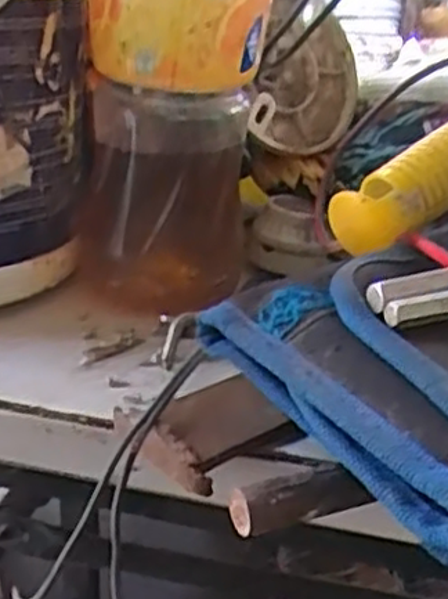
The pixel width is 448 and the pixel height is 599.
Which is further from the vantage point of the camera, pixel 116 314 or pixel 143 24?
pixel 116 314

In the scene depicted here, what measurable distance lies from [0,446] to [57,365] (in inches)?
1.71

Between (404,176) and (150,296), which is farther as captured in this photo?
(150,296)

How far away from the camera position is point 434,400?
245 mm

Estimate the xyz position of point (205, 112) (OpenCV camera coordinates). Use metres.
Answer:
(-0.009, -0.085, 0.390)

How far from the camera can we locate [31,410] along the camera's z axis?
335 mm

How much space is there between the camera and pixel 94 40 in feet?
1.265

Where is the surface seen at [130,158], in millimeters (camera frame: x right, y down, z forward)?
(-43, -65, 393)

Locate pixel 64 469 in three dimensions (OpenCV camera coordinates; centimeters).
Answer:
(-6.4, 6.8, 33.9)

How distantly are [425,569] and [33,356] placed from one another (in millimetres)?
225

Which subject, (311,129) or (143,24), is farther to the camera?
(311,129)

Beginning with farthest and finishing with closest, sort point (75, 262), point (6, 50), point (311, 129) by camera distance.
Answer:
point (311, 129) > point (75, 262) > point (6, 50)

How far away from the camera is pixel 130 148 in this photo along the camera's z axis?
1.284ft

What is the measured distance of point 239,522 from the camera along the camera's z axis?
0.269 meters

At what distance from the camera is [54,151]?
399 mm

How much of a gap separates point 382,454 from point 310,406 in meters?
0.030

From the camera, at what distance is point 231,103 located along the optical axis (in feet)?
1.300

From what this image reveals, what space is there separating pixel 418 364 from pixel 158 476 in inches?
4.91

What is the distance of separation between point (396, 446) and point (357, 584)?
0.228m

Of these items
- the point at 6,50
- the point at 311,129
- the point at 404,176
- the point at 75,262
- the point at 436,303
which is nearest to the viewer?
the point at 436,303

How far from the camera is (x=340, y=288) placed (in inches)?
11.36

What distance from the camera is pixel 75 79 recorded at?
1.347 feet

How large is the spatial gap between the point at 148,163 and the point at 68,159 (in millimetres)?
47
